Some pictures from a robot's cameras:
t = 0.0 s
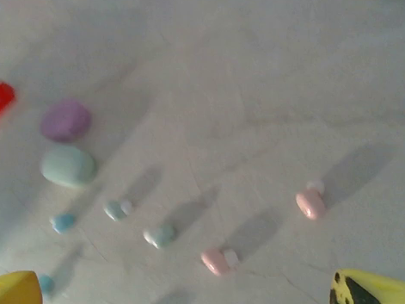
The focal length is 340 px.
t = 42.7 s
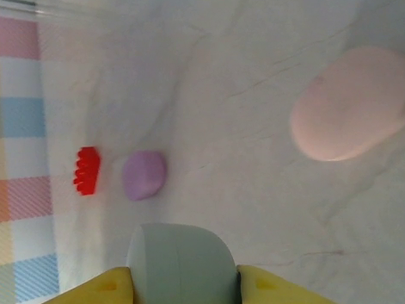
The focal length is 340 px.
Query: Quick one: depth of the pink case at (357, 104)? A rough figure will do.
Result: 6 in
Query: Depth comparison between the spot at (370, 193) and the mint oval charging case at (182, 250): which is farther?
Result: the spot at (370, 193)
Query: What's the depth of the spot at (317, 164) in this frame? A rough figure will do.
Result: 8 in
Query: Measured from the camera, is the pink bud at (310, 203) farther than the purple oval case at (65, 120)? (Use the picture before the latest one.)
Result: no
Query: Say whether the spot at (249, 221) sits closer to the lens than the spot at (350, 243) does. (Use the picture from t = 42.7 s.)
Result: no
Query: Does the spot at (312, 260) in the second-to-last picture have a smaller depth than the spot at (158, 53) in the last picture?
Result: yes
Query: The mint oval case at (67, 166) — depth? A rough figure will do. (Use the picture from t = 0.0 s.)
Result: 13 in
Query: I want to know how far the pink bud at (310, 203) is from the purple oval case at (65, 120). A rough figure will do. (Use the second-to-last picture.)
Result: 10 in
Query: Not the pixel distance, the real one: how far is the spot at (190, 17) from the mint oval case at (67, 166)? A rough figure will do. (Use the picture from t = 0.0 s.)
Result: 8 in
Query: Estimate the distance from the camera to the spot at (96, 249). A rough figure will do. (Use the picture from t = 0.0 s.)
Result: 12 in
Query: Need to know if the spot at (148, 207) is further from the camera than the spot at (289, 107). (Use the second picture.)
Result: yes
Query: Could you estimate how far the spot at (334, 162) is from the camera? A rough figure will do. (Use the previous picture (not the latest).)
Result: 10 in
